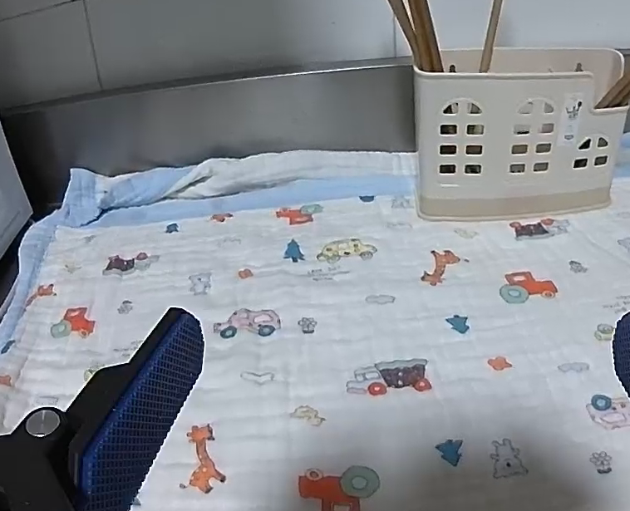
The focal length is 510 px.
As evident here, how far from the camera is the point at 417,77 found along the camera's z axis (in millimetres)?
382

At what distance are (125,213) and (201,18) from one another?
21.9cm

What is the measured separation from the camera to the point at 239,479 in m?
0.28

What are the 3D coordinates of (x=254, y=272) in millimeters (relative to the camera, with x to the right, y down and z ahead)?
(-51, 15, 430)

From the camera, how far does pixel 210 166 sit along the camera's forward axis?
0.52 metres

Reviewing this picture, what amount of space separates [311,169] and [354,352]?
9.11 inches

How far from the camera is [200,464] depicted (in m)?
0.29

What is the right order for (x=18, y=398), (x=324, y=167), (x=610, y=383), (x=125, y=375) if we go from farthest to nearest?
(x=324, y=167), (x=18, y=398), (x=610, y=383), (x=125, y=375)

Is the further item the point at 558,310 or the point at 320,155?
the point at 320,155

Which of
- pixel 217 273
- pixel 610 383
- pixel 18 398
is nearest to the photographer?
pixel 610 383

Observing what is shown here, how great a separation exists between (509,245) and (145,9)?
1.400 ft

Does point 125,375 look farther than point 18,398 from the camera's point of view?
No

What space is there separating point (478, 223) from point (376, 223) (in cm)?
9.3

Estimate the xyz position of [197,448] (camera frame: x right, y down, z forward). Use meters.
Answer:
(-0.077, 0.122, 0.303)

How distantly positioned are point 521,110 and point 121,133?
0.41 m

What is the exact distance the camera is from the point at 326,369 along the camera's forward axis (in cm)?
34.4

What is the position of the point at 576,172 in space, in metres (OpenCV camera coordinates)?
(0.234, -0.071, 0.414)

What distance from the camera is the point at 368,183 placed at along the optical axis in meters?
0.52

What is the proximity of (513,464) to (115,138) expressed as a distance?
1.610ft

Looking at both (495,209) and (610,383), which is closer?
(610,383)

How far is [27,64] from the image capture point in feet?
1.64

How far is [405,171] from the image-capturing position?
52.3 centimetres

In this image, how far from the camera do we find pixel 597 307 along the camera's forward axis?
0.34 meters
